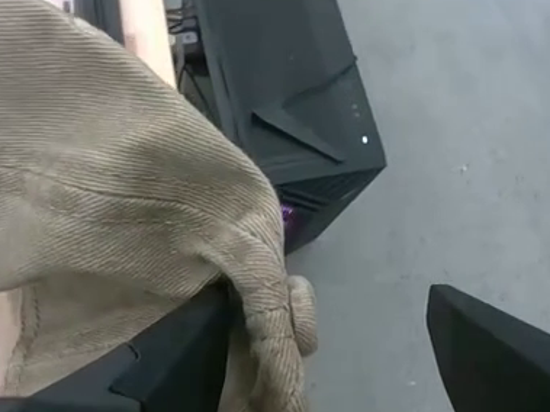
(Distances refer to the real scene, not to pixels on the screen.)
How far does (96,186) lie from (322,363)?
1004 millimetres

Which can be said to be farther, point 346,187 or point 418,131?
point 418,131

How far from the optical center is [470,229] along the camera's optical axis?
1.217 m

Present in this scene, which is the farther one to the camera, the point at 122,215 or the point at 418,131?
the point at 418,131

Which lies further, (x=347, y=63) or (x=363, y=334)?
(x=363, y=334)

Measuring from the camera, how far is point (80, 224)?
0.111m

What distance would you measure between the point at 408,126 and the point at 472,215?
29.3 centimetres

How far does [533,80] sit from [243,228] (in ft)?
5.204

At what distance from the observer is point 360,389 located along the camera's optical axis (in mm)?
1031

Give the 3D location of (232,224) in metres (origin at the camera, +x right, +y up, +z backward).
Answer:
(-0.010, -0.004, -0.108)

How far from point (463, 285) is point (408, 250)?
0.542 ft

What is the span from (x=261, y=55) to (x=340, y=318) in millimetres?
629

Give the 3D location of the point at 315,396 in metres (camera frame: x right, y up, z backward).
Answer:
(0.088, -0.415, -1.008)

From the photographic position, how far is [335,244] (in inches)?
44.66

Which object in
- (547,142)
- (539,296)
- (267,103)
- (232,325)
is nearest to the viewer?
(232,325)

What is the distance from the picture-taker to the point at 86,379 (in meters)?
0.063

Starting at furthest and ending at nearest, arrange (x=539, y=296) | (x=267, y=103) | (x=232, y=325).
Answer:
1. (x=539, y=296)
2. (x=267, y=103)
3. (x=232, y=325)

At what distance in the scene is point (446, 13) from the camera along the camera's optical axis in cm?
144.3

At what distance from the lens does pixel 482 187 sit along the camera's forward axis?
4.154 feet

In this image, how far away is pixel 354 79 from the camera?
2.414 feet

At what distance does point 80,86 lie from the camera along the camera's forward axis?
0.111 metres

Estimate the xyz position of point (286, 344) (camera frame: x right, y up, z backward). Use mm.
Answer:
(2, -29, -97)

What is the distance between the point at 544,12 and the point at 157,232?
5.896 feet
